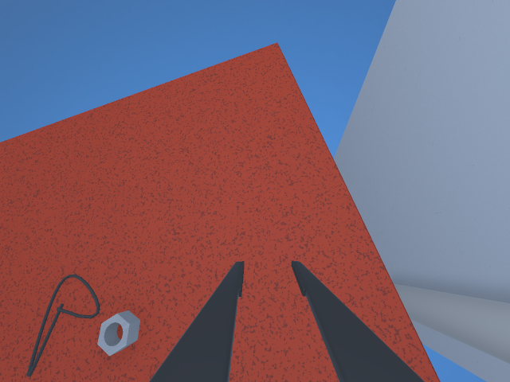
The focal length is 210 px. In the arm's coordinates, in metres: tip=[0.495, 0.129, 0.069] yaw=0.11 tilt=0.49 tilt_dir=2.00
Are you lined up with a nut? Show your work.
Nut: pixel (111, 332)
Spot straight below the gripper: (278, 264)
Gap right in the image: about -0.214 m
Gap up in the image: about -0.080 m
Image right, in the arm's axes = (cos(yaw), sin(yaw)) = (cos(0.11), sin(0.11)) = (0.994, 0.110)
Image up, in the arm's axes = (-sin(yaw), cos(yaw)) = (-0.110, 0.994)
Move = gap right * image right + gap up * image up = -0.214 * (0.994, 0.110) + (-0.080) * (-0.110, 0.994) = (-0.204, -0.103) m
Target = tip + move = (0.495, 0.129) + (-0.204, -0.103) = (0.291, 0.026) m
Length of the move = sqrt((-0.204)^2 + (-0.103)^2) = 0.229 m
Lined up (within 0.02 m)? 0.229 >= 0.02, so no
